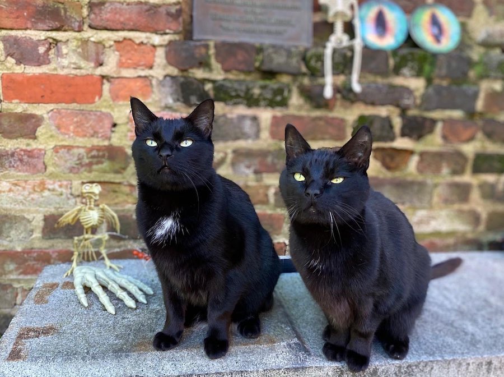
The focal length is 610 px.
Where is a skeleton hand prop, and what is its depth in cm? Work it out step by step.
Location: (111, 284)
Opposite edges: (74, 279), (152, 294)
Span in the image = √((152 − 74)² + (294 − 279)²) = 79 px
Actual span ≈ 16.3 cm
Distance = focal length × actual span ÷ span in the image = 610 × 16.3 ÷ 79 = 125.9 cm
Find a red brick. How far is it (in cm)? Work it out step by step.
Location: (91, 159)
Opposite edges: (52, 158), (130, 160)
Span in the image = √((130 − 52)² + (160 − 158)²) = 78 px
Actual span ≈ 18.4 cm
Distance = focal length × actual span ÷ span in the image = 610 × 18.4 ÷ 78 = 143.9 cm
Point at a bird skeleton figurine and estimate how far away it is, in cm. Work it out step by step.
Location: (90, 226)
Opposite edges: (89, 260), (91, 183)
Span in the image = √((91 − 89)² + (260 − 183)²) = 77 px
Actual span ≈ 16.5 cm
Distance = focal length × actual span ÷ span in the image = 610 × 16.5 ÷ 77 = 130.7 cm
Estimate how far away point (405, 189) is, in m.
1.59
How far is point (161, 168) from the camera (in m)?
1.05
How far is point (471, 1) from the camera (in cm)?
157.6
